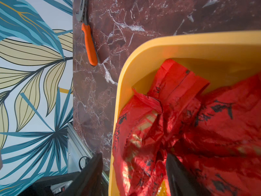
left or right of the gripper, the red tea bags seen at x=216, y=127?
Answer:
right
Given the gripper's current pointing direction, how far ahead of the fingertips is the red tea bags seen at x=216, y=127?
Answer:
approximately 0.8cm
